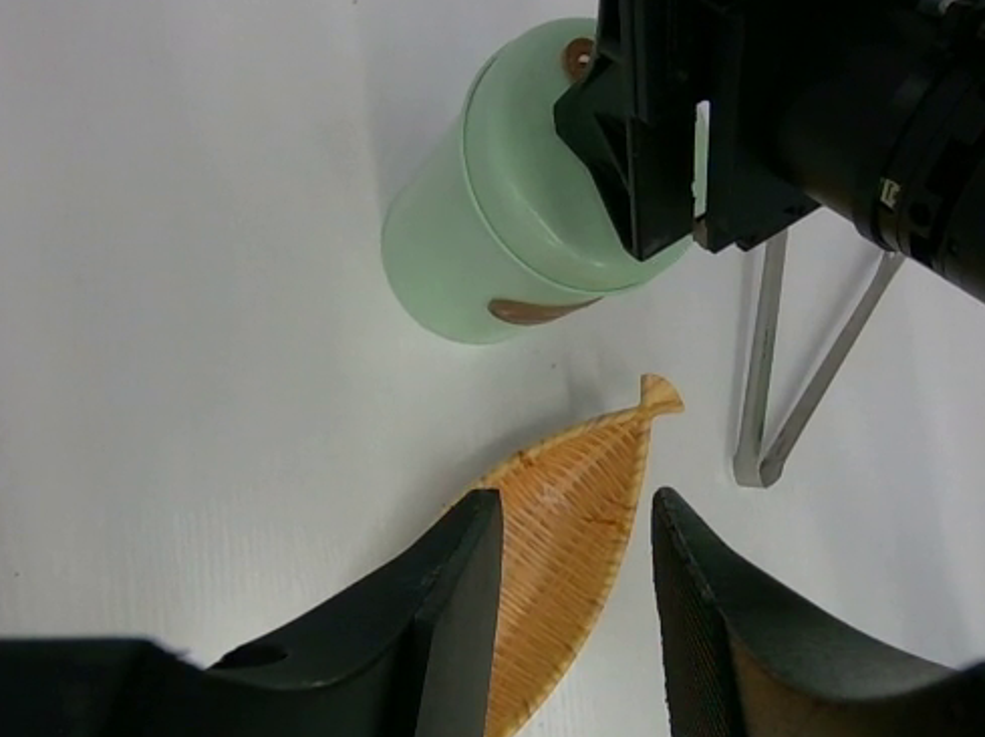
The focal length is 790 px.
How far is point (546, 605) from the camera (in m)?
0.435
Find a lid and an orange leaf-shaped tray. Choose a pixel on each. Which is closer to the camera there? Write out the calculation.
Lid: at (536, 192), depth ≈ 29.5 cm
Orange leaf-shaped tray: at (571, 490), depth ≈ 44.6 cm
Comparison: 29.5 < 44.6
Closer to the camera: lid
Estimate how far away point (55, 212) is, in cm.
36.6
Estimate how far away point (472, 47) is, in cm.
46.8
